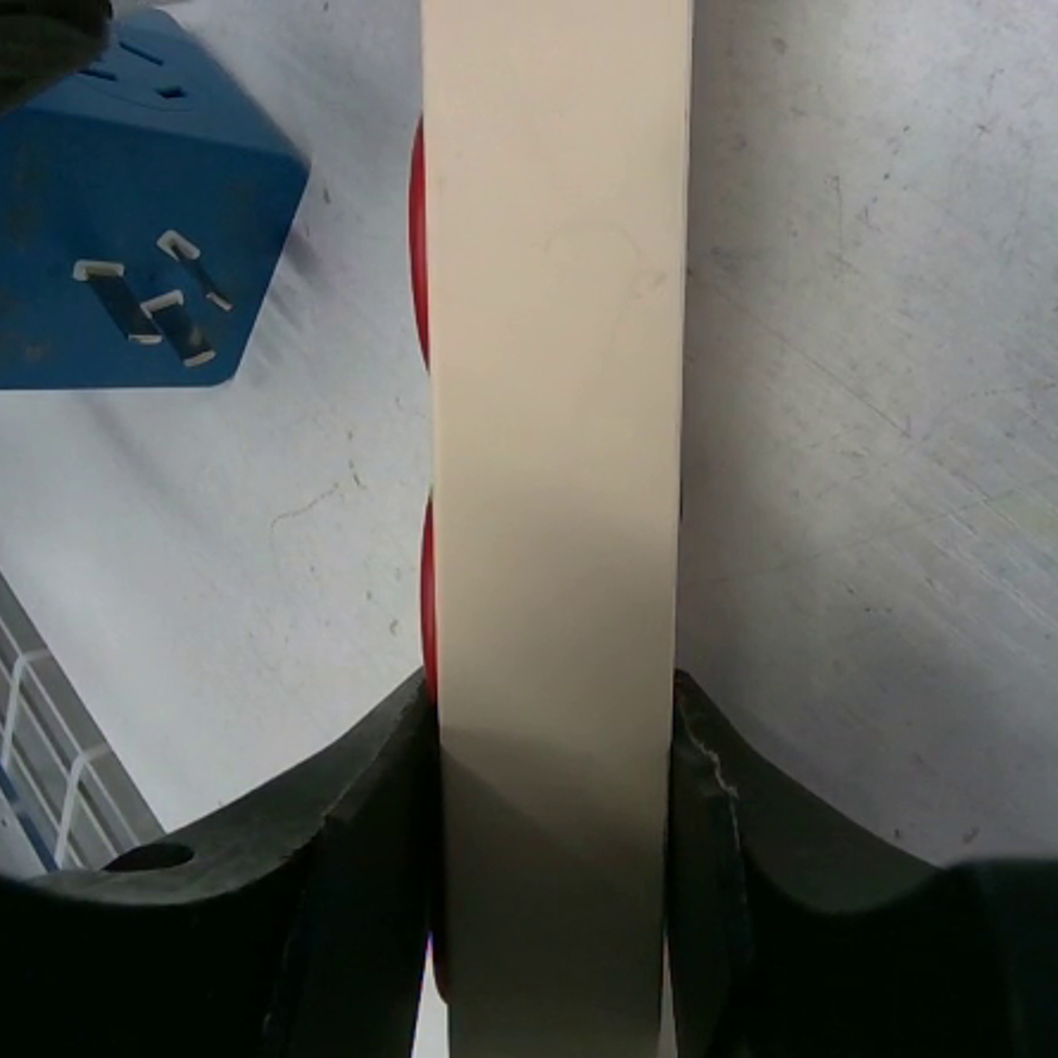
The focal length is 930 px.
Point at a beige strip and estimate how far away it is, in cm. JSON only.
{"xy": [557, 96], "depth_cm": 9.5}
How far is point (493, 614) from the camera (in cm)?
10.8
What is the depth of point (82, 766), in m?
0.326
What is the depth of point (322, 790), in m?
0.092
